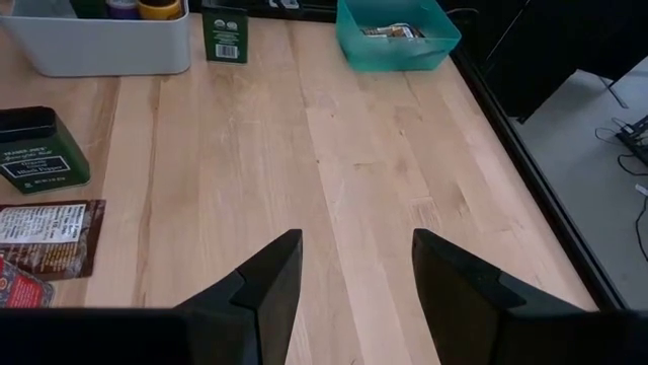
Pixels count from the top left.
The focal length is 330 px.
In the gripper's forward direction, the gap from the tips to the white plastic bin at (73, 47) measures 11.9 inches.
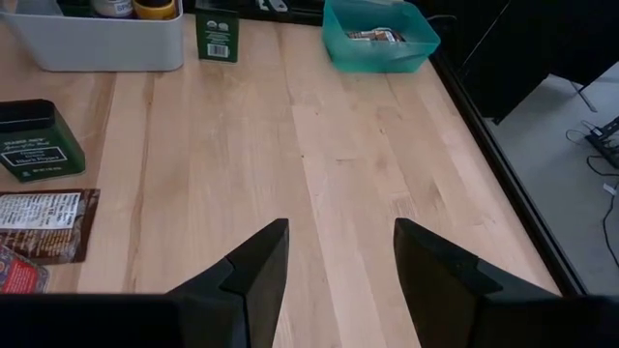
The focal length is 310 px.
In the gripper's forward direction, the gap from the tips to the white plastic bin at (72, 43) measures 12.1 inches.
